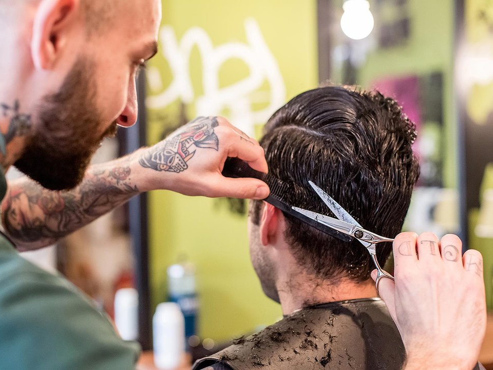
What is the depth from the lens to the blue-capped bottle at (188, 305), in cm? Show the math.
Opposite edges: (177, 262), (186, 341)
Actual size across the line of sight ~ 35.6 cm
Size in pixels = sqrt((186 - 177)**2 + (341 - 262)**2) = 80 px
Focal length ~ 510 px
Distance from the camera = focal length * actual size / size in pixels = 510 * 35.6 / 80 = 226.9 cm
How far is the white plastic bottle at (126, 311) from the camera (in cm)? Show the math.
Opposite edges: (126, 287), (126, 340)
Actual size across the line of sight ~ 23.7 cm
Size in pixels = 340 - 287 = 53 px
Distance from the camera = focal length * actual size / size in pixels = 510 * 23.7 / 53 = 228.1 cm
